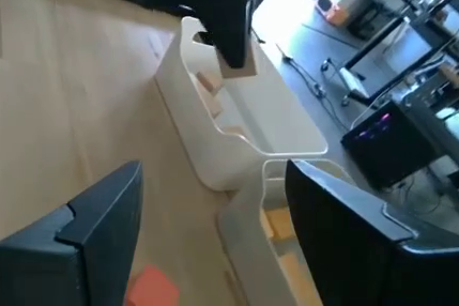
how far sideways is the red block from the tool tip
Just about 0.04 m left.
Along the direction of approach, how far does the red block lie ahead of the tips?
Approx. 0.08 m.
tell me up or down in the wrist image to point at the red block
The answer is down.
